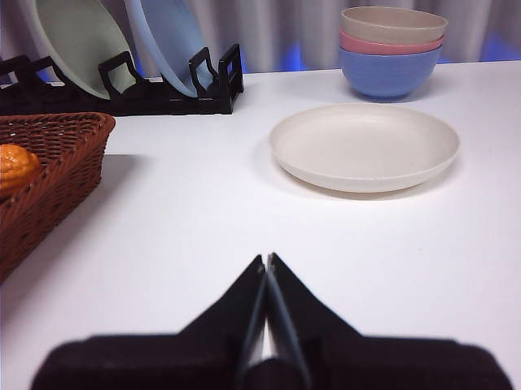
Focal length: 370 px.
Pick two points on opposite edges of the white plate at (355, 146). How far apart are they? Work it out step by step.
Actual size ≈ 19.1 cm
Opposite edges: (272, 147), (458, 147)
Size in pixels = 458 - 272 = 186 px
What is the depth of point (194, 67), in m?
0.560
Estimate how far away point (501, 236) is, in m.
0.294
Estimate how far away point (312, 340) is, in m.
0.068
